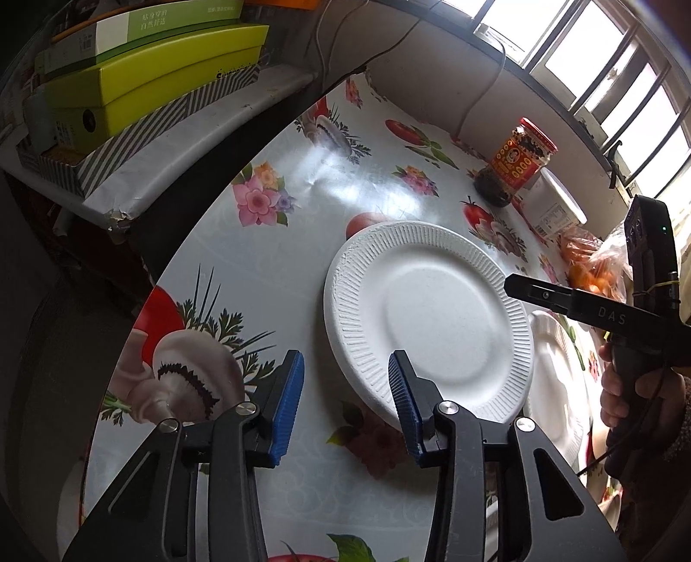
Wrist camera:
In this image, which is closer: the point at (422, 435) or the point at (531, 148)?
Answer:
the point at (422, 435)
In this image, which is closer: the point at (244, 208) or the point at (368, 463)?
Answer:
the point at (368, 463)
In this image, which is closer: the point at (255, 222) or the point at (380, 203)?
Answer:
the point at (255, 222)
